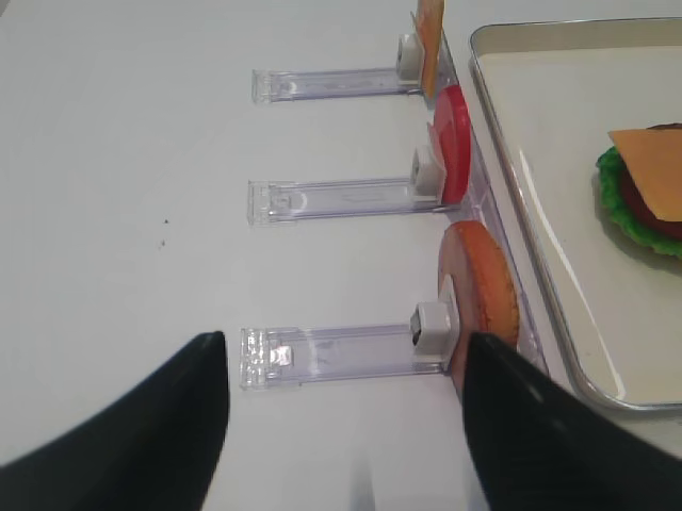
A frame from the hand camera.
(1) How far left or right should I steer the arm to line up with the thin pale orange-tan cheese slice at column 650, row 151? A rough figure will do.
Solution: 214 millimetres right
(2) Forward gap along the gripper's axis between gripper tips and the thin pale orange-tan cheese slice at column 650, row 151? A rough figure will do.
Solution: 252 millimetres
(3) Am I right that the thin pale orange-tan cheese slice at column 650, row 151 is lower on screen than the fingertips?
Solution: no
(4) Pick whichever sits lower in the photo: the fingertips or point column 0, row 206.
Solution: the fingertips
